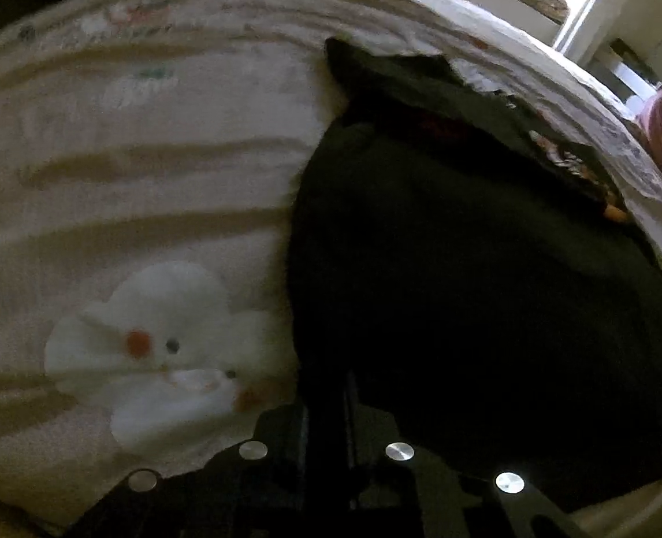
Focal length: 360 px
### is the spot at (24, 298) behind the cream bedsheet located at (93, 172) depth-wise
No.

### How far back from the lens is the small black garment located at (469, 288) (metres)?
0.154 metres.

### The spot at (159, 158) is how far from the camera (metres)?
0.167 metres.

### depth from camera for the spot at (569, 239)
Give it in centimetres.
21.5 centimetres.

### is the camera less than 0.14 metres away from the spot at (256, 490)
Yes.

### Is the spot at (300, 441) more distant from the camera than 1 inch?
Yes.

